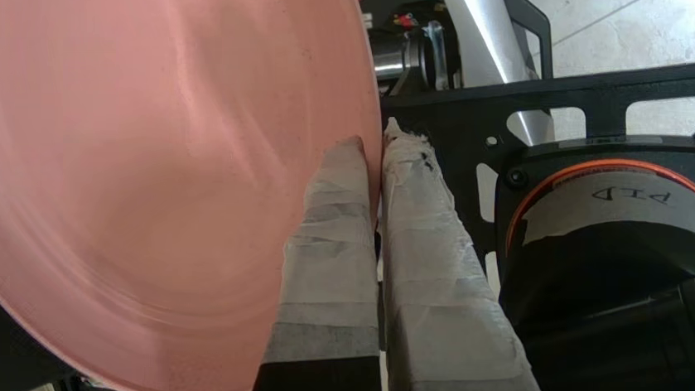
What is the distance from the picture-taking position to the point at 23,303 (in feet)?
0.653

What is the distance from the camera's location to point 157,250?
21.1cm

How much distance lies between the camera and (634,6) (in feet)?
2.871

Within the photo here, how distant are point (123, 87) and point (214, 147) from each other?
4.3cm

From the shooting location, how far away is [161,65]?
0.192 metres

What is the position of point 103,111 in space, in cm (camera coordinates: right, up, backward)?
(-9.5, 3.3, -20.2)

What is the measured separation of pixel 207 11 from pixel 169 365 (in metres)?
0.126

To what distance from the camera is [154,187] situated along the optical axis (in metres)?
0.209

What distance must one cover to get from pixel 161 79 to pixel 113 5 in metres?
0.030

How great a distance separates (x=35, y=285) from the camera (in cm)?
20.4

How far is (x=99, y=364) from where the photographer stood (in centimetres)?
19.5

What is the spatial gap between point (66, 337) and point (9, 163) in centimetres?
7.2

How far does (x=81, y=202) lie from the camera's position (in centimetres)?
21.1

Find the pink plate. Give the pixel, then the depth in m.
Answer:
(113, 127), 0.204 m

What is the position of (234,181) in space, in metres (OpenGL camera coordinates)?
(-0.042, 0.005, -0.198)
